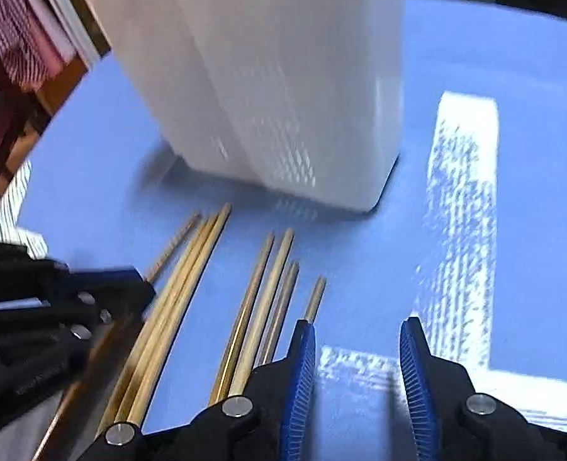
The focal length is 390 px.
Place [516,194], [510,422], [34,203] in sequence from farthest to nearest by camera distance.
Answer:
[34,203] → [516,194] → [510,422]

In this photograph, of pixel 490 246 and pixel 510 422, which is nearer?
pixel 510 422

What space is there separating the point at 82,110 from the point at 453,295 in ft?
1.234

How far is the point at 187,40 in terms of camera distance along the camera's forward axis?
139mm

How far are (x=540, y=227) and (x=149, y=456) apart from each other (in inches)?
7.73

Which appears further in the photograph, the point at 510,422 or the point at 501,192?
the point at 501,192

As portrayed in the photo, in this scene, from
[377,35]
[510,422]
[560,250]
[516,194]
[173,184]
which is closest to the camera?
[510,422]

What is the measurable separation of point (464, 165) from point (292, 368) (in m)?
0.161

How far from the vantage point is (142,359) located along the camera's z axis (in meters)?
0.184

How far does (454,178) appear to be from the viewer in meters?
0.198

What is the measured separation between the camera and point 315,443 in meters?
0.147

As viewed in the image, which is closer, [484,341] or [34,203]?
[484,341]

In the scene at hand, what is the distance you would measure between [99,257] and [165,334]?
8.3cm

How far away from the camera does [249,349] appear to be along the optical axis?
0.572 ft

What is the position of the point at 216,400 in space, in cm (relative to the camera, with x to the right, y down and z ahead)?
(-3.4, 7.8, 16.6)

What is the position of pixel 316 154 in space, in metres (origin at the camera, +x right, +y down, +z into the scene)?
(0.014, -0.034, 0.171)

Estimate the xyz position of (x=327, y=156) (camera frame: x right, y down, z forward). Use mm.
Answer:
(19, -33, 168)

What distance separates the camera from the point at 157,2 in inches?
4.94

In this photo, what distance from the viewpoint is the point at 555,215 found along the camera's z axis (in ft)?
0.554

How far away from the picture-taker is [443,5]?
299 millimetres

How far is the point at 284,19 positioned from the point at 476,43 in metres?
0.229

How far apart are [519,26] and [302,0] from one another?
0.917 ft

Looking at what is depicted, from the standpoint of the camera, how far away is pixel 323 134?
15.6cm
